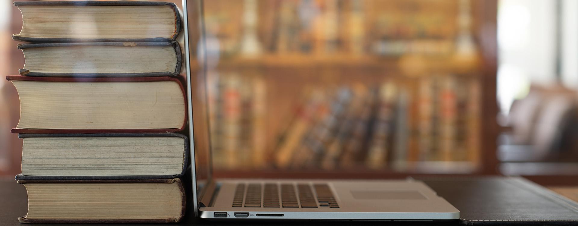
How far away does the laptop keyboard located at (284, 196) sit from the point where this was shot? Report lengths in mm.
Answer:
574
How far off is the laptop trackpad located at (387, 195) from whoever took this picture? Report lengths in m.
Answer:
0.595
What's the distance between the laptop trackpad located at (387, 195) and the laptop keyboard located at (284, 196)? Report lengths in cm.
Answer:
10.6
